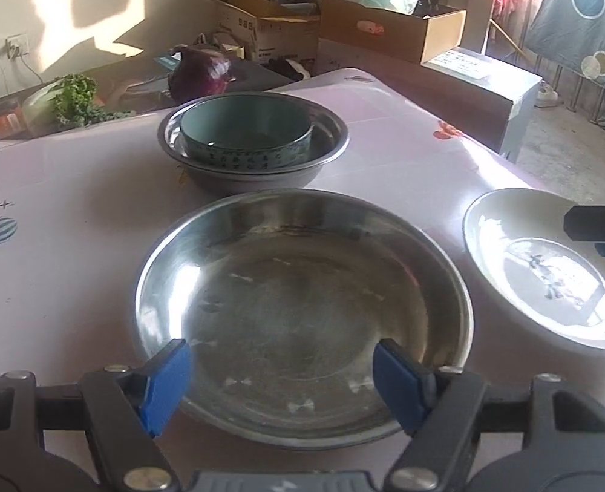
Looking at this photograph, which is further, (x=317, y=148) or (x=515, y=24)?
(x=515, y=24)

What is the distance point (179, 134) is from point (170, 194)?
0.05m

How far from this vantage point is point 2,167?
0.40 meters

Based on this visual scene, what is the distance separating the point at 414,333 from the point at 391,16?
92.5 centimetres

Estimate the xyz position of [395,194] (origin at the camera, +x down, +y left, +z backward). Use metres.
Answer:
(-0.047, -0.086, -0.409)

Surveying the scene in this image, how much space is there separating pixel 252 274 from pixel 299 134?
0.453ft

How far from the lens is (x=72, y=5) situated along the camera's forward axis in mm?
1430

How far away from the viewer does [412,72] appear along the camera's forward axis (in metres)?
1.02

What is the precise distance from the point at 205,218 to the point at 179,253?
3.3 cm

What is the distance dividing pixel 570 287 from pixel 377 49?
2.943 feet

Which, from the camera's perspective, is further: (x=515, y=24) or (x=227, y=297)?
(x=515, y=24)

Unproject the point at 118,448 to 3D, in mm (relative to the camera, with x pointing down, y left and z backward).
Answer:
(34, 30, -66)

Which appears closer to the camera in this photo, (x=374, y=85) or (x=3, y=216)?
(x=3, y=216)

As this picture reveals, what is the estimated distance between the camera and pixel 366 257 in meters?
0.32

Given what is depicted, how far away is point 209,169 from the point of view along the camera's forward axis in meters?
0.34

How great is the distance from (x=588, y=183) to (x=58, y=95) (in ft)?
5.59

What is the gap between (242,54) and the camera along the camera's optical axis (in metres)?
1.57

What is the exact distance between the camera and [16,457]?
5.7 cm

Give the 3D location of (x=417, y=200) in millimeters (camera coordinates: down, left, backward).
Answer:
(-42, -106, -406)

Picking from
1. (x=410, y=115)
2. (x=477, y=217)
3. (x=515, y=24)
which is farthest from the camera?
(x=515, y=24)

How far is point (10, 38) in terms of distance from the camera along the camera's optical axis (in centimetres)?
135.9

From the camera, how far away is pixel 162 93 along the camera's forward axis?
2.199 ft

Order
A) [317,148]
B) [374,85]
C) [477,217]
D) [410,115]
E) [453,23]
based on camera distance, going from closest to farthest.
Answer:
[477,217]
[317,148]
[410,115]
[374,85]
[453,23]
